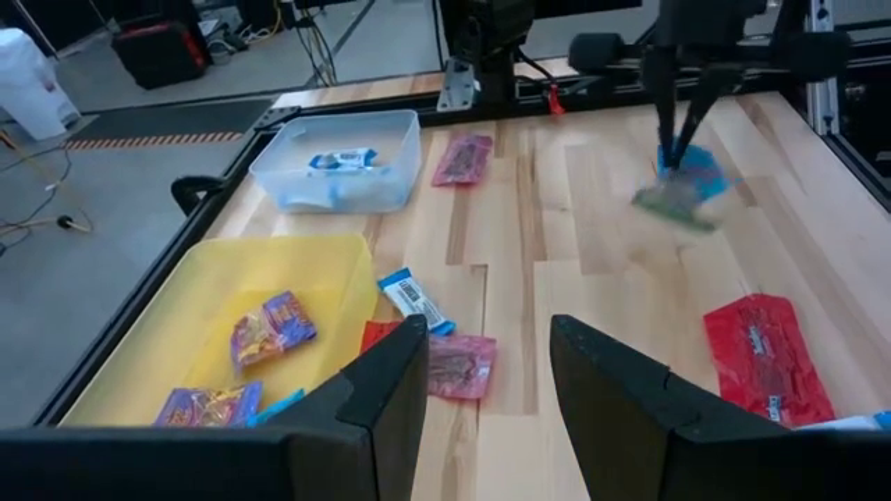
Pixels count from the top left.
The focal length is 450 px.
Q: How much should the end effector move right or left, up or down, and forward or back to get to the red packet near column 769, row 380?
a. 209 millimeters right, 131 millimeters down, 164 millimeters forward
b. 209 millimeters right, 131 millimeters up, 164 millimeters forward
c. 209 millimeters left, 131 millimeters down, 164 millimeters forward
d. 209 millimeters left, 131 millimeters up, 164 millimeters forward
A: a. 209 millimeters right, 131 millimeters down, 164 millimeters forward
